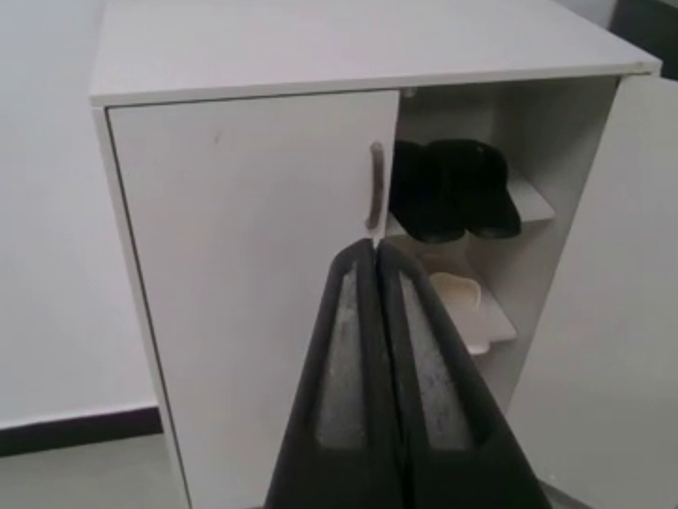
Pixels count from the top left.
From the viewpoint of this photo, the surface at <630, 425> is 0.74 m away.
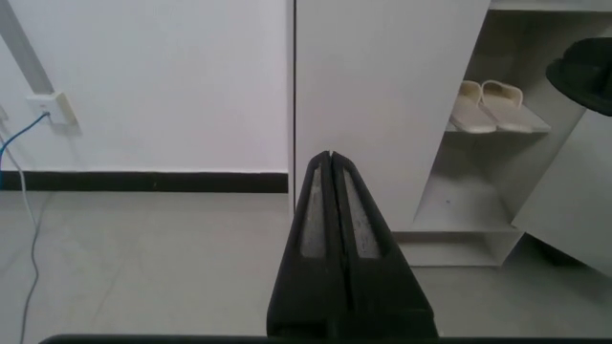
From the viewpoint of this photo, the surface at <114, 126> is 0.75 m away.
